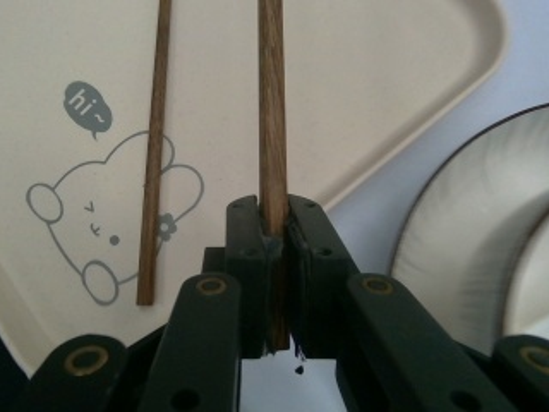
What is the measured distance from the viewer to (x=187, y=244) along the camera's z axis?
0.551 feet

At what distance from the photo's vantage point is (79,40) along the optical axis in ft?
0.604

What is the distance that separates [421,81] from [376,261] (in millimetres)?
90

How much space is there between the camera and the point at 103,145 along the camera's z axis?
0.174 meters

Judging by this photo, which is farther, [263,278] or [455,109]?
[455,109]

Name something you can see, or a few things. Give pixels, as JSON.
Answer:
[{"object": "long brown wooden chopstick", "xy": [271, 103]}]

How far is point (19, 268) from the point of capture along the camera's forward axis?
0.162 m

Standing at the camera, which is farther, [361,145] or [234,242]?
[361,145]

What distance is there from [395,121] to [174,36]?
0.387 feet

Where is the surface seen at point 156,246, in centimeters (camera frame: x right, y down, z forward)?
(-5.4, 1.9, 16.7)

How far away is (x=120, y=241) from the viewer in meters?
0.166

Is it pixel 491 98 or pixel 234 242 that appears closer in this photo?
pixel 234 242

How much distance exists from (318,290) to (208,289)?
2.3cm

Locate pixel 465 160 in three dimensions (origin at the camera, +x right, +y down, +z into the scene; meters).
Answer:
(0.076, -0.018, 0.157)

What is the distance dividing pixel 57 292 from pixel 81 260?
0.018 meters

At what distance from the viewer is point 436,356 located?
0.056 m

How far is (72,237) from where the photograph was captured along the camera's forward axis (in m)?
0.165

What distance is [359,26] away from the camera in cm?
19.1
